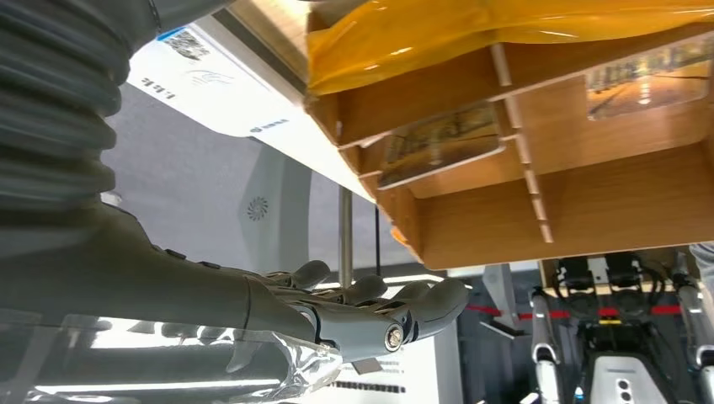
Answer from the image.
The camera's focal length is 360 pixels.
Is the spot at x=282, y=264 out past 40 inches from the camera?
Yes.

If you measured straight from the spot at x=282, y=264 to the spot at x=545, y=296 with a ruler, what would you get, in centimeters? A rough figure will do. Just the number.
148

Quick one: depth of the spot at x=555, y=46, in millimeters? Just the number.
166

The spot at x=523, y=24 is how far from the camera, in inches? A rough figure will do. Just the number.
6

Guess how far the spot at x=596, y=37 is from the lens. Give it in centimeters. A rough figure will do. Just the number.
15

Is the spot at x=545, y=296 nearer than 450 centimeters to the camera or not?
Yes.

